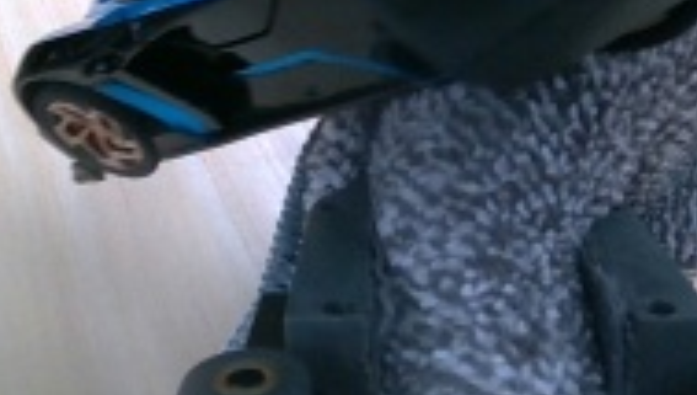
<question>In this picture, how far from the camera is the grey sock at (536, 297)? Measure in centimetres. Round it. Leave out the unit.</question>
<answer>8</answer>
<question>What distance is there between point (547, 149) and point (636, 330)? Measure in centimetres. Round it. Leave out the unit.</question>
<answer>2</answer>
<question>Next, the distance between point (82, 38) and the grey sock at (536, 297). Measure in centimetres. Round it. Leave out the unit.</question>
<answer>8</answer>
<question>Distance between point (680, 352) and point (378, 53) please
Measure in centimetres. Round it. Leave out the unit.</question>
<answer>5</answer>
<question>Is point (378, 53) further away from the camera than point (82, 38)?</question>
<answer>Nope</answer>
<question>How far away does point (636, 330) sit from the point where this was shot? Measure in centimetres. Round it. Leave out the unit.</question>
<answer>7</answer>
